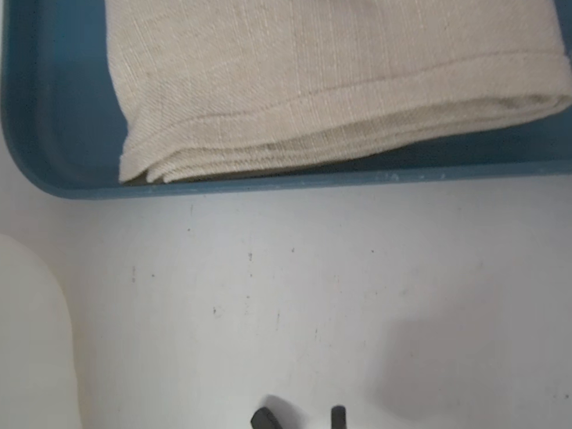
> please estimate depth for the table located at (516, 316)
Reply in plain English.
Roughly 11 cm from the viewpoint.
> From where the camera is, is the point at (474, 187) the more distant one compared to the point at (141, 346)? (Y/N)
N
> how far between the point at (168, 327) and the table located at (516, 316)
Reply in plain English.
11 cm
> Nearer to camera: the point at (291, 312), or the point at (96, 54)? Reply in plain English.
I'd say the point at (291, 312).
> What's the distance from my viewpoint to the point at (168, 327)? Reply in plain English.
Estimated at 14 cm.
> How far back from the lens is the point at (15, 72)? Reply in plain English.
Its depth is about 15 cm.
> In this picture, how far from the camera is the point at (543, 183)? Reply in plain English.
It's 11 cm away.
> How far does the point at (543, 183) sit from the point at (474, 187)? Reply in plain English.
Around 2 cm.
